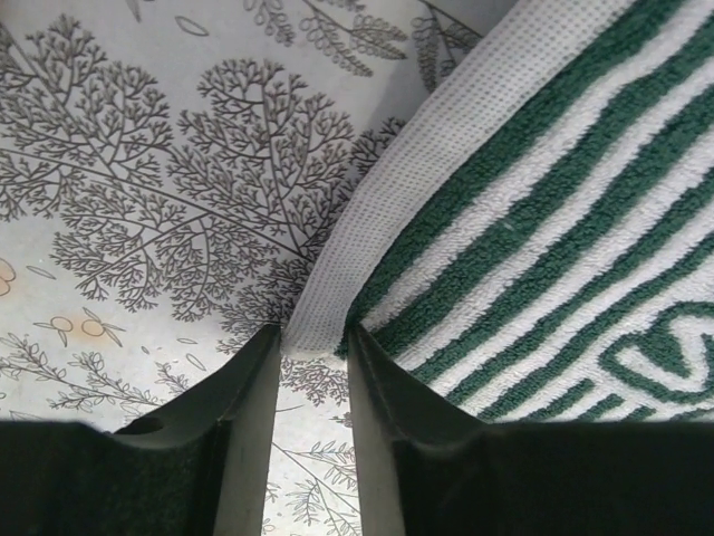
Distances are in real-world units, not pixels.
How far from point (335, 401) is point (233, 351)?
42 mm

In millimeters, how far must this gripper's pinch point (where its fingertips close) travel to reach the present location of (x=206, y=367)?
38

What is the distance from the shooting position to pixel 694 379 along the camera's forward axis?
0.163m

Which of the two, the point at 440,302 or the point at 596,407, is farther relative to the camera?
the point at 596,407

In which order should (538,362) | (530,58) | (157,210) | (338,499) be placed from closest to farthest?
(530,58)
(157,210)
(538,362)
(338,499)

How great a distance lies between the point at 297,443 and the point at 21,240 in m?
0.119

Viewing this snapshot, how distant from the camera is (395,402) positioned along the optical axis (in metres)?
0.087

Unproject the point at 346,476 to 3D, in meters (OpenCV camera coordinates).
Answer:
(-0.005, 0.088, 0.201)

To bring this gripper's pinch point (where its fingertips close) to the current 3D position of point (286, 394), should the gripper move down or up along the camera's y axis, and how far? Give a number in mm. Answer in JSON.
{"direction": "down", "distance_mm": 23}

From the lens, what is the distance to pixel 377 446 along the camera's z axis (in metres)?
0.076

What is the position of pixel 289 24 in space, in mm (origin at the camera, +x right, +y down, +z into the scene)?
(-14, -50, 97)

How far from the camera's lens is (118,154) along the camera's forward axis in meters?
0.109

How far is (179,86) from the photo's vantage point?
101 millimetres

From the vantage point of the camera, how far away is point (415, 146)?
0.357 ft

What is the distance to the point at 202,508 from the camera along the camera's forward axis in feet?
0.181

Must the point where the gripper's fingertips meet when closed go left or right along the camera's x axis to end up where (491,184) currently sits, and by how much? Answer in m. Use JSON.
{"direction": "right", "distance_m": 0.045}

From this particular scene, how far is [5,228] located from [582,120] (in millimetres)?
142

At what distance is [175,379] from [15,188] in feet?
0.250

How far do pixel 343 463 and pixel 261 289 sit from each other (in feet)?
0.316

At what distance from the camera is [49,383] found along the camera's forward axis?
15.2cm

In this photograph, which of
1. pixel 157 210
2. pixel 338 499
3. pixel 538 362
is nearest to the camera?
pixel 157 210

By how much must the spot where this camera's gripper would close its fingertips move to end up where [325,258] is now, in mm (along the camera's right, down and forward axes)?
(5, -23, -24)

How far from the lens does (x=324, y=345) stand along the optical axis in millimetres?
145

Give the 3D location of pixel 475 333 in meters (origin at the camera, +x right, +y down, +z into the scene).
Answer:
(0.034, 0.019, 0.141)

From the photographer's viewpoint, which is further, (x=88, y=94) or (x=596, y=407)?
(x=596, y=407)

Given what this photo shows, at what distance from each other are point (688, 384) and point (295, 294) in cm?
13.3

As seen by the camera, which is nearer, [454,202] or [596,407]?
[454,202]
